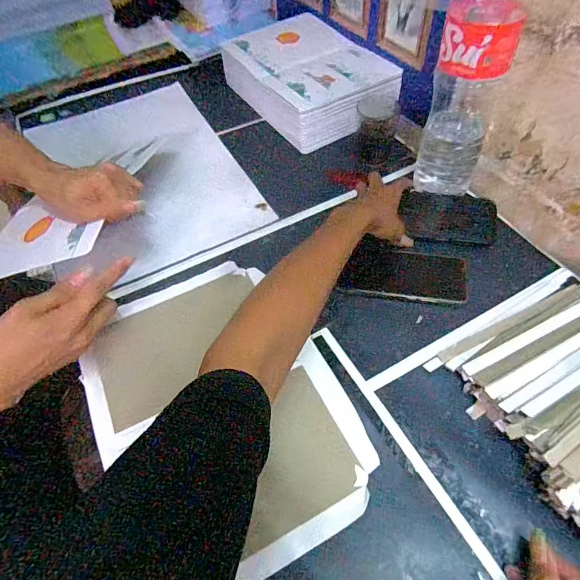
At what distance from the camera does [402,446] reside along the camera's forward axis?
1.267 feet

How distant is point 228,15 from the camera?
3.076ft

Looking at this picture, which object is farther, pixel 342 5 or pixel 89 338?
pixel 342 5

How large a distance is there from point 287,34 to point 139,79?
0.333 metres

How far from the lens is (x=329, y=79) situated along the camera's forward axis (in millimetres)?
701

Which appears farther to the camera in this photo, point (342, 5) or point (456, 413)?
point (342, 5)

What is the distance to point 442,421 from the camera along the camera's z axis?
40.0 cm

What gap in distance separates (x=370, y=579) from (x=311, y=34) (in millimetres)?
899

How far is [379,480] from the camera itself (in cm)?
36.8

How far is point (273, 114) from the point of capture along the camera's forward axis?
0.728 metres

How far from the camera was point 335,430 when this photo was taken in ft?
1.322

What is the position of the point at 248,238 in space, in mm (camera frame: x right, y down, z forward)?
(-61, -75, 597)

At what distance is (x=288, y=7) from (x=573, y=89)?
27.12 inches

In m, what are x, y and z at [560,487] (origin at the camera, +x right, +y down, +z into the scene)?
(0.237, 0.173, 0.318)

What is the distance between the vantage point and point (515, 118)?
557 mm

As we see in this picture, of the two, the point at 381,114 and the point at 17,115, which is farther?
the point at 17,115

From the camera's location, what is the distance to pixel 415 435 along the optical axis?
397 millimetres

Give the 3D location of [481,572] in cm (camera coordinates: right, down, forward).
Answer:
(16.9, 24.9, 31.9)

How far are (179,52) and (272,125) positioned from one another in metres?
0.350

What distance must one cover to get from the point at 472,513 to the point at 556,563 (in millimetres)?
71

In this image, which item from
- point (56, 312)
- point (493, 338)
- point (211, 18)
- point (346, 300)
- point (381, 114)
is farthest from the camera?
point (211, 18)

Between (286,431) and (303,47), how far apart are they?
722 mm

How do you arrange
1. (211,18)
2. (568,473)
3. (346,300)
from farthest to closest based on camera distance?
(211,18) → (346,300) → (568,473)
